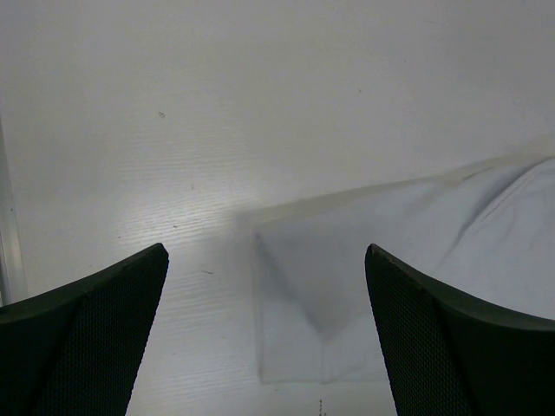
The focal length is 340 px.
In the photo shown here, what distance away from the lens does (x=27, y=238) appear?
0.330 metres

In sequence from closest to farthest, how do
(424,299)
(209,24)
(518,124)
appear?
(424,299), (209,24), (518,124)

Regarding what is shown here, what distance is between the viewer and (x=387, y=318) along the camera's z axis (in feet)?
0.384

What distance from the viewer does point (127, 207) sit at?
0.341 meters

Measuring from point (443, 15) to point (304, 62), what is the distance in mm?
176

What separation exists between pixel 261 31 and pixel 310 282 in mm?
274

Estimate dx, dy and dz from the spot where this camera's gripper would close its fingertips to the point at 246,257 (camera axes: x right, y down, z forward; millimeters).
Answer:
(-26, 32, 204)

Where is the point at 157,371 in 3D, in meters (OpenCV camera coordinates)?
(-0.121, 0.161, 0.339)

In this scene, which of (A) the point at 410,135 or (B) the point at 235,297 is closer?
(B) the point at 235,297

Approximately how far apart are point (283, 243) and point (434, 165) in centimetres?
19.1

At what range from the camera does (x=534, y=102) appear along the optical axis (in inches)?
15.65

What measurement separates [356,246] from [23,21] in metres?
0.409

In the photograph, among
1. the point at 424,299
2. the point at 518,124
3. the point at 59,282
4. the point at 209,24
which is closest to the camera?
the point at 424,299

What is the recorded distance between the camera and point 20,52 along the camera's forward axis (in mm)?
336

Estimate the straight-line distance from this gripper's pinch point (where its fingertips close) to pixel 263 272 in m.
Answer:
0.211

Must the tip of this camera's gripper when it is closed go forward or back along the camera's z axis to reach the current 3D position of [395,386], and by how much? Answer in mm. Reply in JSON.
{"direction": "back", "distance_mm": 41}

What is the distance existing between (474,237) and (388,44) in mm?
238

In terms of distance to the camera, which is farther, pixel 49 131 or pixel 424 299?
pixel 49 131

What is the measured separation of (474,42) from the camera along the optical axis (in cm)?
39.2

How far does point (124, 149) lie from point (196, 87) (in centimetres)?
9.7

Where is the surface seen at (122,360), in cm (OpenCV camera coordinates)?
(-4.9, 4.7, 10.6)

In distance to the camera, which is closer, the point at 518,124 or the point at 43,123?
the point at 43,123

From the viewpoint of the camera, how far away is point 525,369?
0.054 metres

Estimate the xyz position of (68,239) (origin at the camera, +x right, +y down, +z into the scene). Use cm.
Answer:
(-20.7, 2.8, 33.4)

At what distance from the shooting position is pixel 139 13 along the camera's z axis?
1.150ft

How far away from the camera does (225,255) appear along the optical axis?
351 millimetres

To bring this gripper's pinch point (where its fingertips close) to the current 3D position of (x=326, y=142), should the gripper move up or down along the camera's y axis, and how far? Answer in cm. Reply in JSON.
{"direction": "up", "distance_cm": 9.1}
